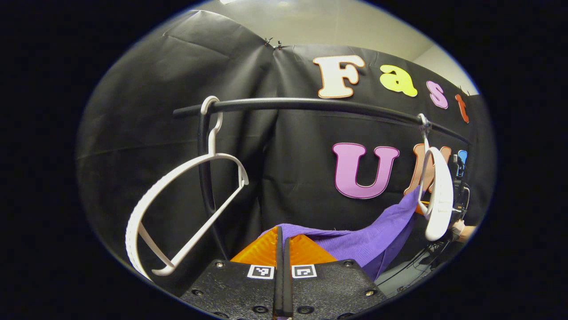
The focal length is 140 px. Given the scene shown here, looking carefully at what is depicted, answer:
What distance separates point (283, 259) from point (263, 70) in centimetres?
75.8

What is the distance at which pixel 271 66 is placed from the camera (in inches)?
23.58

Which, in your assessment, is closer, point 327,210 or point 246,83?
point 246,83

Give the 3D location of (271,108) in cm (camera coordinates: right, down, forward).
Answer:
(-1.6, -7.5, 16.1)

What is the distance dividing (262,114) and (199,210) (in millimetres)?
480

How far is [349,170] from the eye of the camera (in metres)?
0.582

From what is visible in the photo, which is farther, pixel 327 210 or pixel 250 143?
pixel 327 210

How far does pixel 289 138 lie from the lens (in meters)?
0.646

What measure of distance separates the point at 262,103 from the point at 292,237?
6.66 inches

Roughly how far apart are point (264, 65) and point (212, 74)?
341mm

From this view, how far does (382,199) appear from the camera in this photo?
1.767 ft

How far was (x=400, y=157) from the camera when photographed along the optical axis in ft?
1.587

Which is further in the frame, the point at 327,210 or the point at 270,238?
the point at 327,210

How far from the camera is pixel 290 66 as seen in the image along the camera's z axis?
60.8 centimetres

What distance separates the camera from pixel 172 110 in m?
0.254

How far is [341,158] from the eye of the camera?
22.99 inches

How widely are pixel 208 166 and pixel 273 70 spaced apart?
0.717 metres

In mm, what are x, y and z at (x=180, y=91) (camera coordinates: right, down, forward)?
(-281, -218, 257)

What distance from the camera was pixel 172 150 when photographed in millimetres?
280

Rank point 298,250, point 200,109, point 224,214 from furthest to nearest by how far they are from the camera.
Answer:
point 224,214 → point 200,109 → point 298,250

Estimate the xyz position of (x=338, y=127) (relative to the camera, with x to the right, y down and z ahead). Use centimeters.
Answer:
(23.6, -17.3, 57.3)

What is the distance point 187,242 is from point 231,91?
59.7 cm

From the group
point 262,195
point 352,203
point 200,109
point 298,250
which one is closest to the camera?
point 298,250
